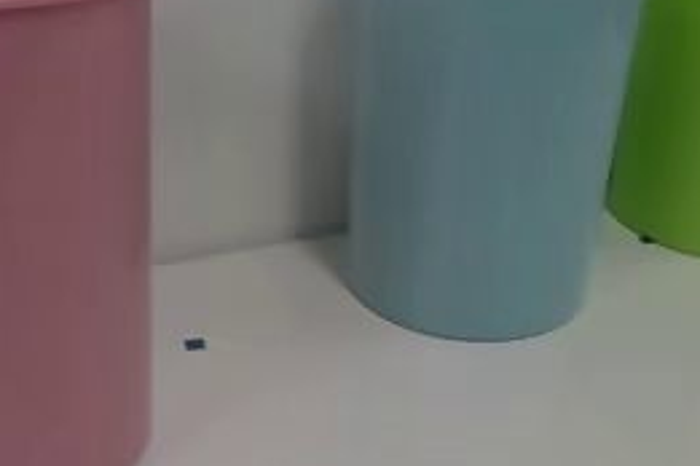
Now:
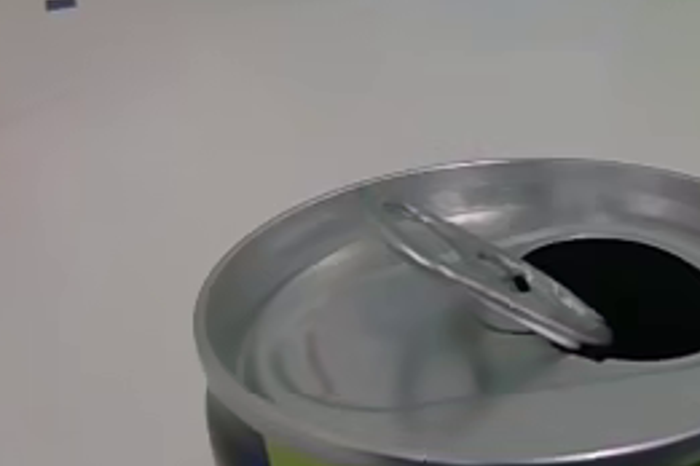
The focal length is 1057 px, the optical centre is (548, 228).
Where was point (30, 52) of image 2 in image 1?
[186, 387]
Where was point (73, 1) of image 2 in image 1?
[203, 343]
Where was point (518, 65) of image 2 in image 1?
[513, 420]
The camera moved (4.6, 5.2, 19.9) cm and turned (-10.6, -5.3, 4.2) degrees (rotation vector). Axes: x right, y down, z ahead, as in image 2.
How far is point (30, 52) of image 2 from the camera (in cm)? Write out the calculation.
Match in image 1: (186, 387)
Lens distortion: small
Corrected for the turn = (186, 387) rotated by (10.6, 5.3, -4.2) degrees = (301, 210)
Shift in x = 301 - 30 = 271 px
Pixels from centre = 301 - 548 = -247 px
Depth = (focal length * move right - pixels from centre * move ahead) / shift = (1057 * 4.6 - (-247) * 19.9) / 271 = (4862.2 - (-4915.3)) / 271 = 9777.5 / 271 = 36.1 cm
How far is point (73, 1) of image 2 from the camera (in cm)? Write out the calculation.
Match in image 1: (203, 343)
Lens distortion: small
Corrected for the turn = (203, 343) rotated by (10.6, 5.3, -4.2) degrees = (312, 167)
Shift in x = 312 - 73 = 239 px
Pixels from centre = 312 - 548 = -236 px
Depth = (focal length * move right - pixels from centre * move ahead) / shift = (1057 * 4.6 - (-236) * 19.9) / 239 = (4862.2 - (-4696.4)) / 239 = 9558.6 / 239 = 40.0 cm
